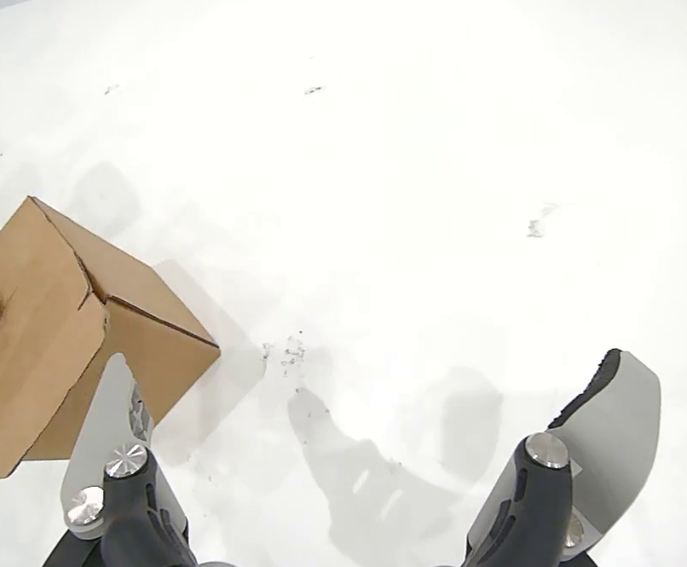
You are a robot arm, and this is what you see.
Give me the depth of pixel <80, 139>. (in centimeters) Depth: 31.6 cm.
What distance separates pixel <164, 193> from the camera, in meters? Pixel <164, 193> sits about 0.270 m away.
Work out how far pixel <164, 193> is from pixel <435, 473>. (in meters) I'd say 0.234 m.
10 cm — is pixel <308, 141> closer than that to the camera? No
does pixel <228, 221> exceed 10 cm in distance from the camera Yes
